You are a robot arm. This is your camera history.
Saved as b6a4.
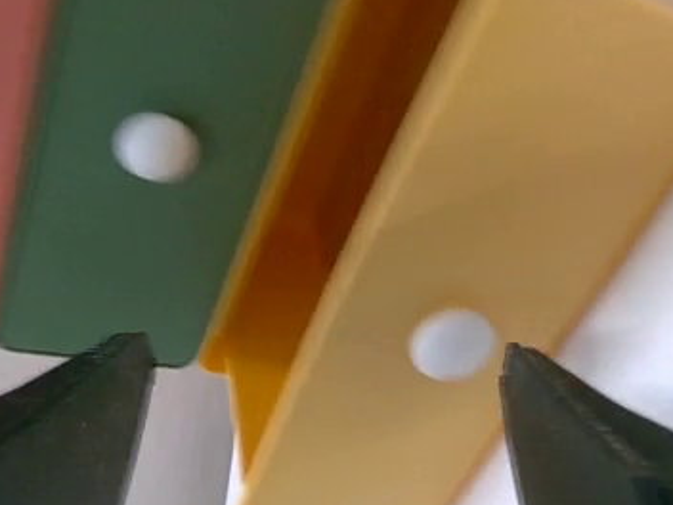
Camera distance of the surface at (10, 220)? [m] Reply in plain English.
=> Close to 0.243 m.
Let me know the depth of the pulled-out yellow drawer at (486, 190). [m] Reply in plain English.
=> Somewhere near 0.178 m.
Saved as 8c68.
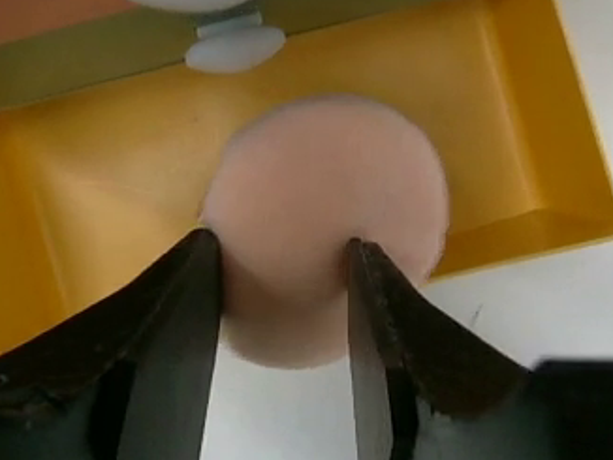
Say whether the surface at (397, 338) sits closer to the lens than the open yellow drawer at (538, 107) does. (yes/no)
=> yes
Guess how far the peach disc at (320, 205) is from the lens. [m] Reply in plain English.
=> Estimated at 0.151 m.
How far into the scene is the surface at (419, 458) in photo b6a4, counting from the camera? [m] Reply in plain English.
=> About 0.232 m from the camera.
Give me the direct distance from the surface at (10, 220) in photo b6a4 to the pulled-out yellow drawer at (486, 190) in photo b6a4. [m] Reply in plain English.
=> My estimate is 0.155 m.
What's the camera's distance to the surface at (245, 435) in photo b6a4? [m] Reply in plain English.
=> 0.264 m.
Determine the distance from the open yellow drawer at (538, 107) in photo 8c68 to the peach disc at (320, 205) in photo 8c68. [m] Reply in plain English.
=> Straight line: 0.129 m.
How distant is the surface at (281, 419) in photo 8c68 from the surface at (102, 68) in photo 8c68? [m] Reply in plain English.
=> About 0.155 m apart.
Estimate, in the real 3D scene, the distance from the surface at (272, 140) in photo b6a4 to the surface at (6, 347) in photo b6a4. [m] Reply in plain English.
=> Looks like 0.121 m.
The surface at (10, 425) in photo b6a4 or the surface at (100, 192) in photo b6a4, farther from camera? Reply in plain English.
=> The surface at (100, 192) in photo b6a4, by depth.
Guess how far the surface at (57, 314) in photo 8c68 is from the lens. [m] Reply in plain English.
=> 0.263 m, roughly.
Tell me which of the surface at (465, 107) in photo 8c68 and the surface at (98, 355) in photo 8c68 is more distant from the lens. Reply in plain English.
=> I think the surface at (465, 107) in photo 8c68.
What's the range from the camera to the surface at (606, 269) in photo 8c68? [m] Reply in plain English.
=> Estimated at 0.276 m.
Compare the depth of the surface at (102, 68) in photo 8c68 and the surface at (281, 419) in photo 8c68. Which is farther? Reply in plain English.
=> The surface at (281, 419) in photo 8c68 is further away.
